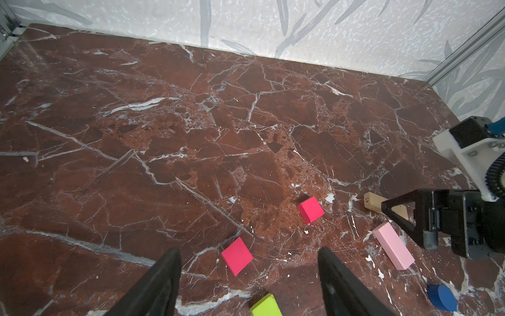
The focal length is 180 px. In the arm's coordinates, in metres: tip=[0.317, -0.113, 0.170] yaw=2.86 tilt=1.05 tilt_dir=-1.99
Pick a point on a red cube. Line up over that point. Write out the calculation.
Red cube: pixel (237, 256)
Going straight down, the gripper lands at: (220, 272)
Gap right in the image ≈ 0.018 m
Gap up in the image ≈ 0.016 m
Image right, in the arm's axes = (cos(yaw), sin(yaw)) = (cos(2.86), sin(2.86)) = (-0.961, 0.278)
Image up, in the arm's axes = (-sin(yaw), cos(yaw)) = (-0.278, -0.961)
Move = gap right × image right + gap up × image up = 0.018 × (-0.961, 0.278) + 0.016 × (-0.278, -0.961) = (-0.022, -0.010) m
Goal = tip + move = (0.317, -0.113) + (-0.022, -0.010) = (0.295, -0.123) m
Length of the move = √((-0.022)² + (-0.010)²) = 0.024 m
Lined up already (within 0.02 m)? 0.024 ≥ 0.02, so no
